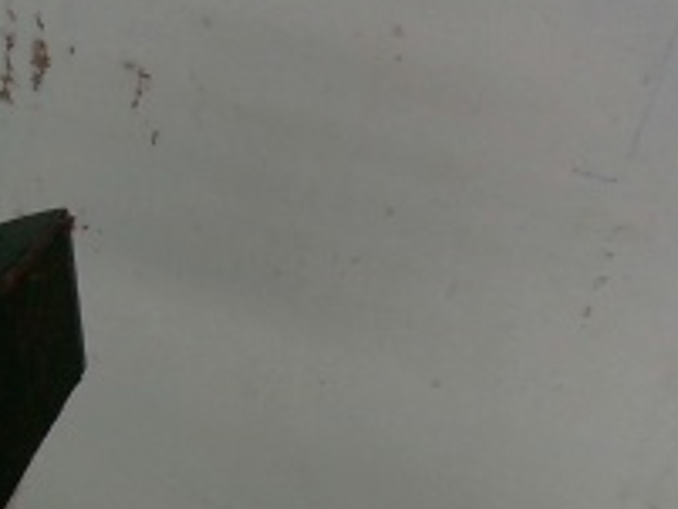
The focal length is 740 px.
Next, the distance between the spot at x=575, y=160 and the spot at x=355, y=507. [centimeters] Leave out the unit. 15.6
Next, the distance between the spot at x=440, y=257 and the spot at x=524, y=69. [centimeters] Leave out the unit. 6.8
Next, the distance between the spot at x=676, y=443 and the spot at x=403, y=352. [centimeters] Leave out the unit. 10.4
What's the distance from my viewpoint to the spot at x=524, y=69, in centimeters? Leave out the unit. 22.5
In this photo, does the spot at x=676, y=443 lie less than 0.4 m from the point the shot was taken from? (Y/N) Y
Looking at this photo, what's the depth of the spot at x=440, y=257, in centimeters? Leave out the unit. 25.0
